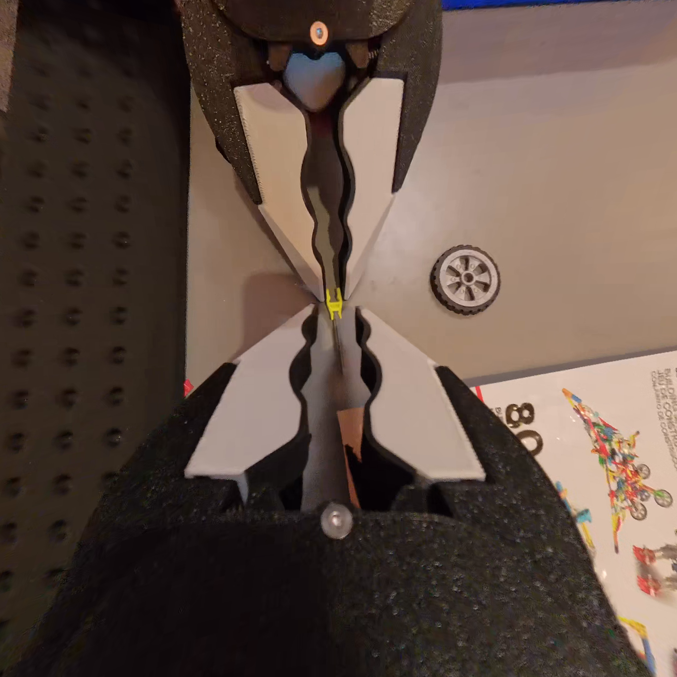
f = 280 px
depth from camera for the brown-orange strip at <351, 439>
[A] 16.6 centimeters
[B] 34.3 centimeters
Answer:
[A]
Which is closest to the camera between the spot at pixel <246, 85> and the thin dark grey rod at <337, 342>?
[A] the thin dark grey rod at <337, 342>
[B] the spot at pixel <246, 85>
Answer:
[B]
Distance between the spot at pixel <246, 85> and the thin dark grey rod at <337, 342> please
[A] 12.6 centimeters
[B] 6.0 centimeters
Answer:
[A]
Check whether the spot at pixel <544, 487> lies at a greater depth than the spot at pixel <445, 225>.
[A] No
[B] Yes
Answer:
[A]
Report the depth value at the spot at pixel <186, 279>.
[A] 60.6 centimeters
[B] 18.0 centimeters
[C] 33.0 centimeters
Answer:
[B]
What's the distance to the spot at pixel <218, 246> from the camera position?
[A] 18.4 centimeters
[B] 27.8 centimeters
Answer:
[A]
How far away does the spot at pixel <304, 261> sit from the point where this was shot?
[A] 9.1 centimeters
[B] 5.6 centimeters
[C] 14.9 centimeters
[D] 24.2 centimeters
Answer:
[C]
